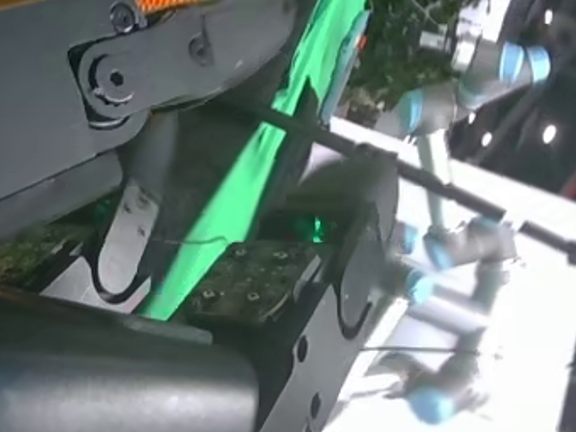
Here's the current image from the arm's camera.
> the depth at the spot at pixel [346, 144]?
39.2 in
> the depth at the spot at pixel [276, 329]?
5.0 in
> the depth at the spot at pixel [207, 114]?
39.1 in
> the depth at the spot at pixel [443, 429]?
75.2 in
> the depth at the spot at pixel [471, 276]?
70.7 in
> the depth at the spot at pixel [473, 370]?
66.8 in
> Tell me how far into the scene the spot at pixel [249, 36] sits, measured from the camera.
4.8 in
